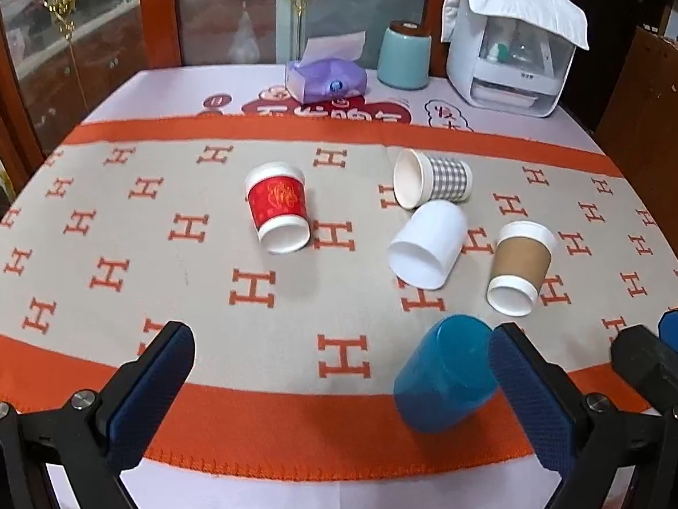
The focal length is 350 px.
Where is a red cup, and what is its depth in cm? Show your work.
Pixel: (274, 185)
Opposite edges: (272, 162), (282, 253)
Span in the image = sqrt((282 - 272)**2 + (253 - 162)**2) = 92 px
Physical span ~ 10.0 cm
Depth = focal length * physical span / span in the image = 350 * 10.0 / 92 = 38.0 cm
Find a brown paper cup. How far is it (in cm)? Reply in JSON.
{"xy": [524, 247], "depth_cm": 33.3}
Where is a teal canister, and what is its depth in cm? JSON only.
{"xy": [407, 41], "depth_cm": 63.5}
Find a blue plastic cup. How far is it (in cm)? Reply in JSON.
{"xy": [445, 381], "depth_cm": 20.3}
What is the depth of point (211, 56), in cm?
78.5
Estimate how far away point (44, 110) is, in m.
1.02
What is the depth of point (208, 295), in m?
0.34
